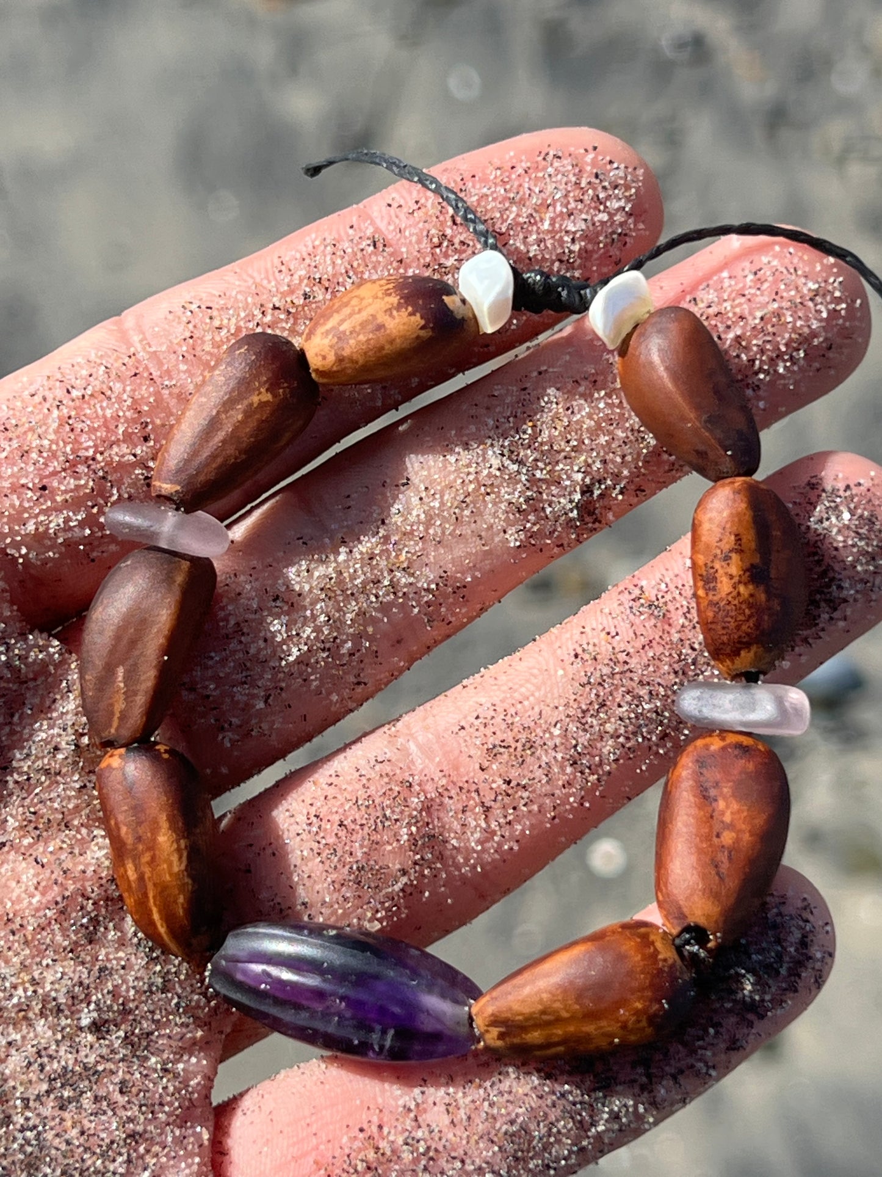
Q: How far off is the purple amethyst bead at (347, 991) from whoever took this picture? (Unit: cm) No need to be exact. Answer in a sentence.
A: Looking through the camera, the purple amethyst bead at (347, 991) is about 18 cm away.
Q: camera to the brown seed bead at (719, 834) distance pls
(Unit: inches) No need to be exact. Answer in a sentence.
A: The range from the camera to the brown seed bead at (719, 834) is 7 in.
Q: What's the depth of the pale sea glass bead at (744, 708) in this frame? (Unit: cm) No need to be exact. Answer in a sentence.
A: Measured from the camera, the pale sea glass bead at (744, 708) is 19 cm away.
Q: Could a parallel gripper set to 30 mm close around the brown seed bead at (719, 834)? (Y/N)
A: Y.
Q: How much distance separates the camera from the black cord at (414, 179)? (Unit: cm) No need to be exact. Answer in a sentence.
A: The estimated depth of the black cord at (414, 179) from the camera is 20 cm.
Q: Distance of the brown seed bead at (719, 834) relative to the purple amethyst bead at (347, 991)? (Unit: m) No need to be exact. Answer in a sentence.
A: Going straight from the purple amethyst bead at (347, 991) to the brown seed bead at (719, 834) covers 0.05 m.
